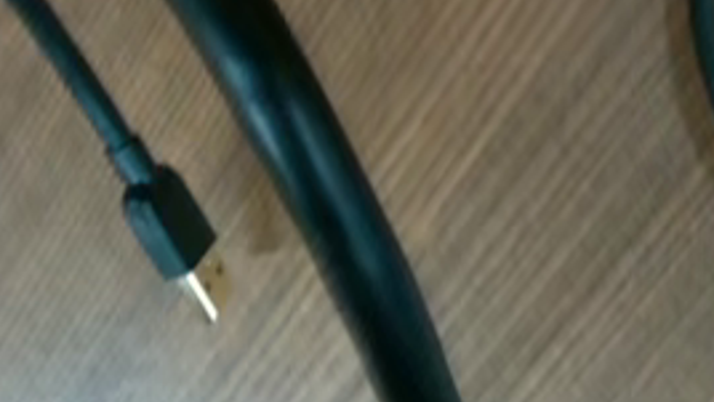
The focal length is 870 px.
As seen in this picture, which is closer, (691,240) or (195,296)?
(691,240)

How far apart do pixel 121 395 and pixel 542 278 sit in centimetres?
10.3

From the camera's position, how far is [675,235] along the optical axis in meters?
0.181

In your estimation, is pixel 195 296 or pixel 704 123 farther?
pixel 195 296

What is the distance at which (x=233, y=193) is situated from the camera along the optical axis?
0.661 ft

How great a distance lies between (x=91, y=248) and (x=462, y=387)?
92 millimetres

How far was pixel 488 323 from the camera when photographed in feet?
0.629

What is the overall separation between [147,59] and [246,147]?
3.0cm

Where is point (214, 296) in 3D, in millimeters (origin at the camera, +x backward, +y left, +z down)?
(-205, 32, 22)

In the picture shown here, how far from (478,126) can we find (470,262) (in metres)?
0.030

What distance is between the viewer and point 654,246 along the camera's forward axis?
0.599ft

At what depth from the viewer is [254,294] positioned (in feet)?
0.664

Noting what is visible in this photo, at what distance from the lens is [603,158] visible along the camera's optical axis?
183mm

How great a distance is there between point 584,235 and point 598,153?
0.018m

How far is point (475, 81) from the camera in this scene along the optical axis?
188mm

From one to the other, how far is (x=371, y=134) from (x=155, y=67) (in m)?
0.052

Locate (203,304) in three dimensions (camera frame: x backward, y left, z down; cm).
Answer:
(-20.5, 3.5, 2.4)

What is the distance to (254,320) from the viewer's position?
0.666ft

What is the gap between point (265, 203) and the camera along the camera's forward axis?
7.88 inches

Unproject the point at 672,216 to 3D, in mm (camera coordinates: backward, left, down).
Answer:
(-181, -69, 3)
